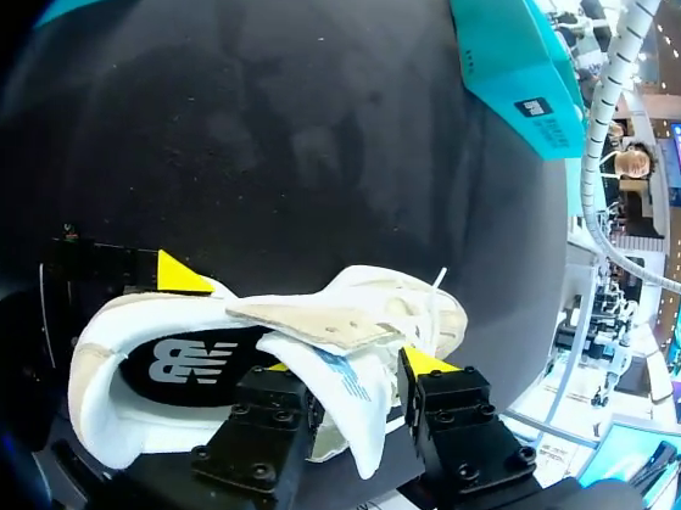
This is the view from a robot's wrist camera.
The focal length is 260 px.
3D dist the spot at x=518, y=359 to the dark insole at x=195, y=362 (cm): 62.1
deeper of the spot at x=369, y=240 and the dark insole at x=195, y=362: spot at x=369, y=240
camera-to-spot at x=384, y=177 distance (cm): 22.5
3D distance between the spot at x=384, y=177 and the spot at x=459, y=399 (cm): 19.6
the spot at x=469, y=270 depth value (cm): 30.2
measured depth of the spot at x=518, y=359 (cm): 45.4
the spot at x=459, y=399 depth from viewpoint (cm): 7.1
